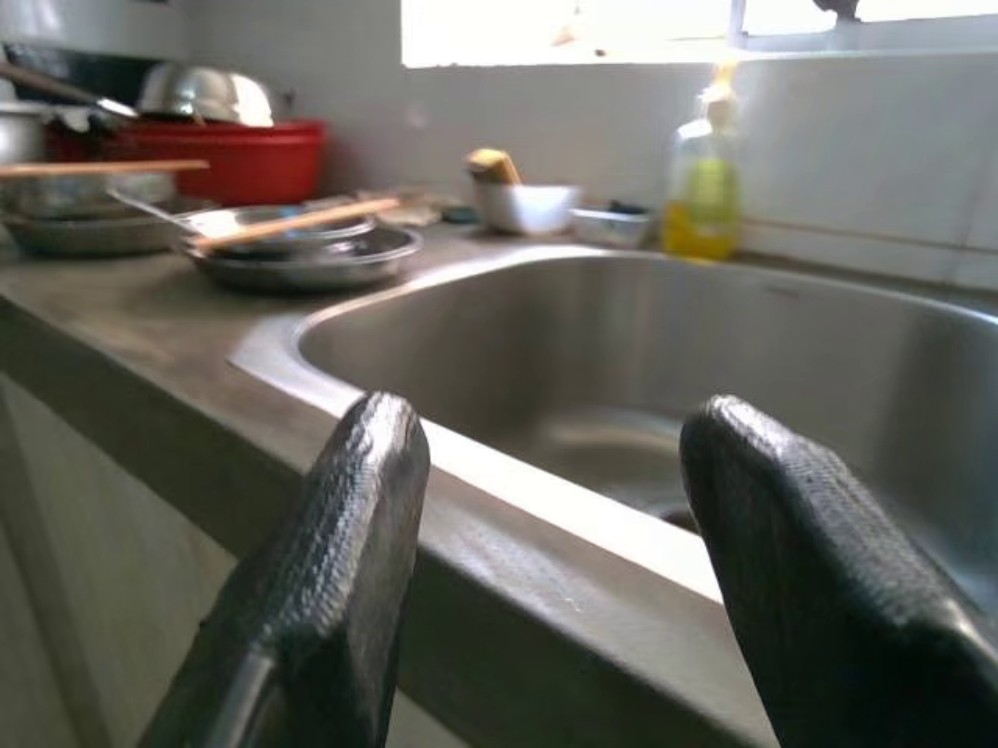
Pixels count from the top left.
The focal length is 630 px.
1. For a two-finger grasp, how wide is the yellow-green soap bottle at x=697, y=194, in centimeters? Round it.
Roughly 6 cm
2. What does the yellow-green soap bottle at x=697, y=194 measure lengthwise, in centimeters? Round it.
Roughly 20 cm
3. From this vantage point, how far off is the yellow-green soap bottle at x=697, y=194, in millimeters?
Roughly 621 mm
